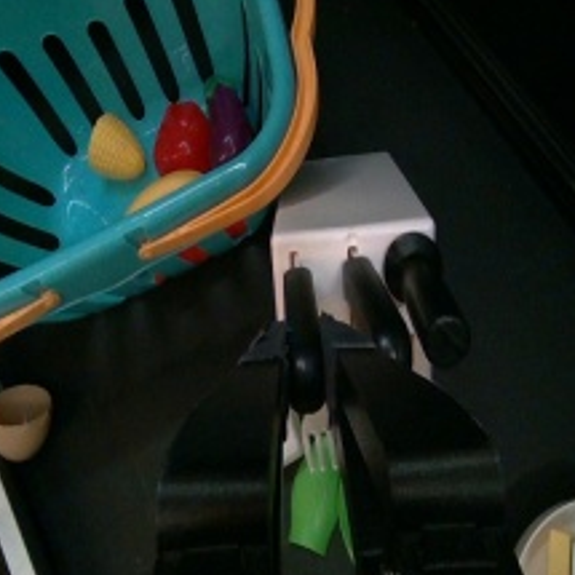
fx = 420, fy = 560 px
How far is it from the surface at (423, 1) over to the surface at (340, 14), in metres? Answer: 0.073
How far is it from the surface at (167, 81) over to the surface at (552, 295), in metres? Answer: 0.321
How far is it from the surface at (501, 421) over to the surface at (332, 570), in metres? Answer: 0.133
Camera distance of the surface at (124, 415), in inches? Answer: 12.5
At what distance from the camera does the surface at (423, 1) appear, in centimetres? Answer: 34.6
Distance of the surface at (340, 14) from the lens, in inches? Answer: 14.9
